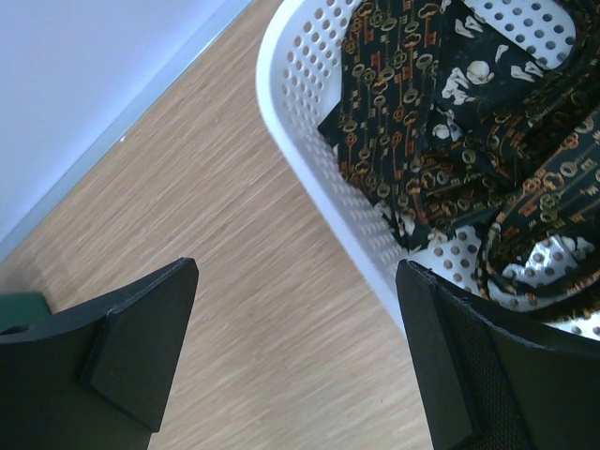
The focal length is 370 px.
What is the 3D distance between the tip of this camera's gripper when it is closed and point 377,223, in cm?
13.8

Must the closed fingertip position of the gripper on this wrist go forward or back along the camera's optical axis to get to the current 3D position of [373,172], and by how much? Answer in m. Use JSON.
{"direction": "forward", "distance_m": 0.103}

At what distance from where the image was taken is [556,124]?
228 mm

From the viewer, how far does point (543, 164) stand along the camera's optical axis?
218 millimetres

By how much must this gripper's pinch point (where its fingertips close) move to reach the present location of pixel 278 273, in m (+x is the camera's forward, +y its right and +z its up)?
(0.187, -0.018, -0.026)

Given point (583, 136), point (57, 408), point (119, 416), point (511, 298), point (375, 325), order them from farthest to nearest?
1. point (375, 325)
2. point (511, 298)
3. point (583, 136)
4. point (119, 416)
5. point (57, 408)

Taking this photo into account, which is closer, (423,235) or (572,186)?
(572,186)

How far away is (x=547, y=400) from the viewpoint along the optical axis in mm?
60

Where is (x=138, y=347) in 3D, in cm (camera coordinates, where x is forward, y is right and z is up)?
(9.7, -4.4, -3.3)

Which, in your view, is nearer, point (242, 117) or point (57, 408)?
point (57, 408)

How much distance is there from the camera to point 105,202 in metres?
0.41

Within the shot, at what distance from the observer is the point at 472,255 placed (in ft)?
0.90

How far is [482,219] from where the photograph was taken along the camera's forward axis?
0.26 m

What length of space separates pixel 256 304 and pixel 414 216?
17.7 cm

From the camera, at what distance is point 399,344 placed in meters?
0.30

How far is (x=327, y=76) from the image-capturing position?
0.30 meters

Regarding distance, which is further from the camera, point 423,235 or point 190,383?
point 190,383

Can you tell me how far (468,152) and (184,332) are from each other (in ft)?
0.74

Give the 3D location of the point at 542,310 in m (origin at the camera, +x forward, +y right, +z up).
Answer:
(0.239, 0.159, -0.057)

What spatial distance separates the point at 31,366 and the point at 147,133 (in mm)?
378

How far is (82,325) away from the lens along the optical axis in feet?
0.25

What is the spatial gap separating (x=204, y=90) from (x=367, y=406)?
33.4cm

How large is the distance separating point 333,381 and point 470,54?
0.28 metres

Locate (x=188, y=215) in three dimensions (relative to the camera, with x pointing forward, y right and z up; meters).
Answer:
(0.373, -0.114, 0.010)

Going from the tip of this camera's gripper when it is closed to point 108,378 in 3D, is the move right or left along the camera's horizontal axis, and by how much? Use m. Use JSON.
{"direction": "left", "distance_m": 0.041}

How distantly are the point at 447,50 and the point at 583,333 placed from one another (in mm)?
217

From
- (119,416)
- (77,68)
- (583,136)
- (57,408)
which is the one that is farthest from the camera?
(77,68)
